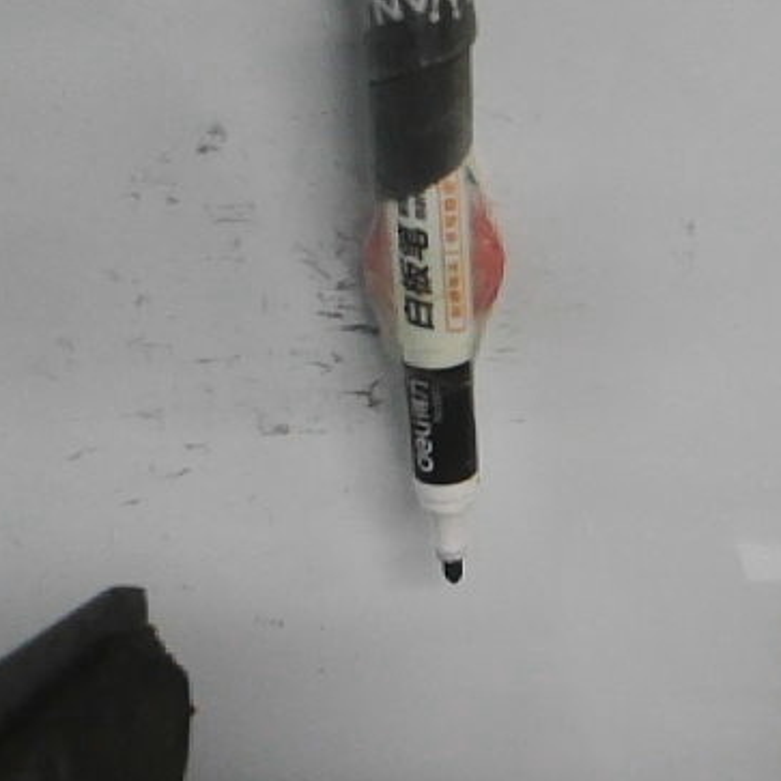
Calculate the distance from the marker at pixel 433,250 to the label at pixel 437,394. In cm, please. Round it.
About 3 cm
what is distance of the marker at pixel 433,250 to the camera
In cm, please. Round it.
About 20 cm
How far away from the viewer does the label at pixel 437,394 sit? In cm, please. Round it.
About 22 cm
